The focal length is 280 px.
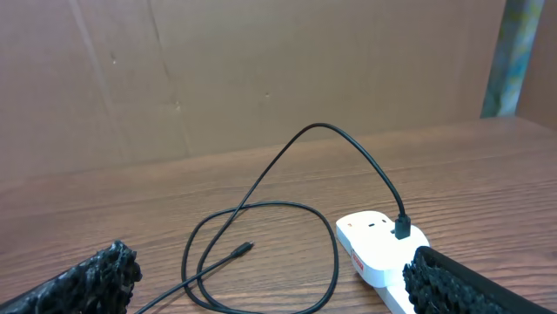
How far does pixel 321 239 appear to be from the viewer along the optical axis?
0.353m

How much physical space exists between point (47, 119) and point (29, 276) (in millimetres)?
371

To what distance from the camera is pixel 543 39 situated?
53.0 centimetres

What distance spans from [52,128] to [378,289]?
697 millimetres

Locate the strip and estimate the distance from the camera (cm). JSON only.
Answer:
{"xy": [379, 253], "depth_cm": 25.6}

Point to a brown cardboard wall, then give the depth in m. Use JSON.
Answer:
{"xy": [260, 78], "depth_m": 0.578}

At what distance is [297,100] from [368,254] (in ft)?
1.308

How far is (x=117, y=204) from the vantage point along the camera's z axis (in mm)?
493

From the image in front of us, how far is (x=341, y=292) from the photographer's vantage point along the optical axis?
28.3 cm

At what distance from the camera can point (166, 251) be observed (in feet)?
1.210

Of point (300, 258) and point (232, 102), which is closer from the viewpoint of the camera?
point (300, 258)

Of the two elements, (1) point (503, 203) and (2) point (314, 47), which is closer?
(1) point (503, 203)

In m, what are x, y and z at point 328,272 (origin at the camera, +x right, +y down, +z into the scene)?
(0.057, 0.127, 0.306)

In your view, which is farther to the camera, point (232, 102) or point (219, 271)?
point (232, 102)

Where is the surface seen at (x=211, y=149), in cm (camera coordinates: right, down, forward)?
(-14.4, -1.4, 63.7)

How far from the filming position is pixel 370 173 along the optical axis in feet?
1.559

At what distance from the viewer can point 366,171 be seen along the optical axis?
1.583 ft

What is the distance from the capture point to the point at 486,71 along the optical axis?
0.584 meters

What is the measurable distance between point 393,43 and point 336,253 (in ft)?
1.436
